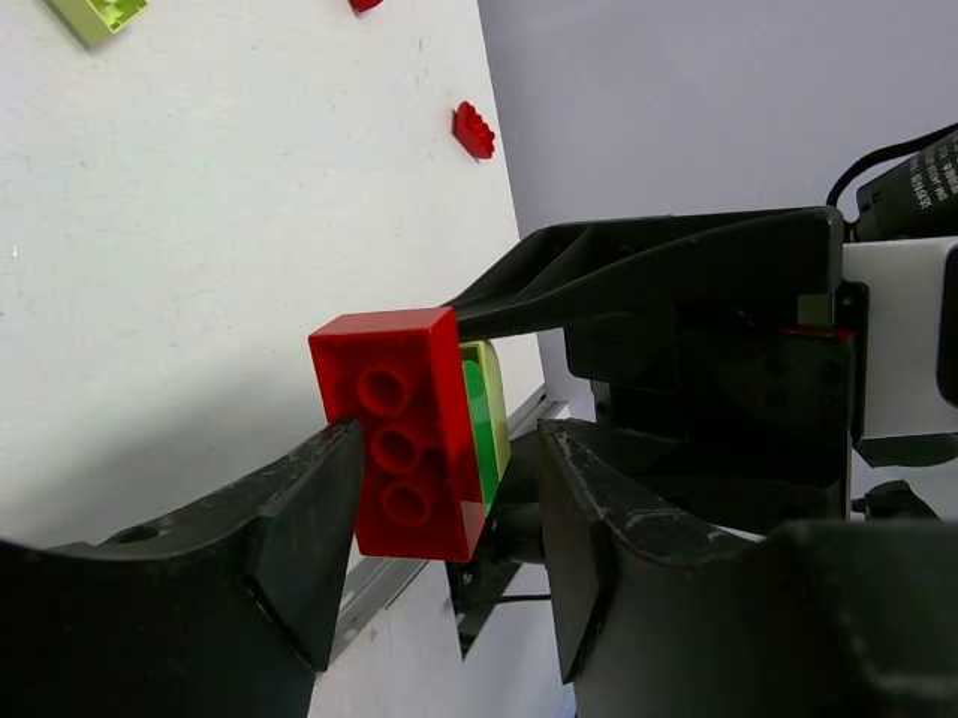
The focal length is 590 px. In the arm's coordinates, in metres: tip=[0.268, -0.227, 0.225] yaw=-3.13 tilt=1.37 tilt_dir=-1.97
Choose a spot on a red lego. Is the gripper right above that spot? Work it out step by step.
Red lego: at (386, 365)
Where the gripper would land: (433, 431)
Offset right in the picture ≈ -0.015 m
Offset up in the picture ≈ 0.015 m
Picture right, in the arm's axes = (cos(yaw), sin(yaw)) = (cos(-3.13), sin(-3.13)) = (-1.000, -0.012)
Picture up, in the arm's axes = (-sin(yaw), cos(yaw)) = (0.012, -1.000)
Move = offset right × picture right + offset up × picture up = -0.015 × (-1.000, -0.012) + 0.015 × (0.012, -1.000) = (0.015, -0.015) m
Goal = tip + move = (0.268, -0.227) + (0.015, -0.015) = (0.283, -0.242) m
Distance to move = √(0.015² + (-0.015)²) = 0.021 m
Lined up (within 0.02 m)? 0.021 ≥ 0.02, so no
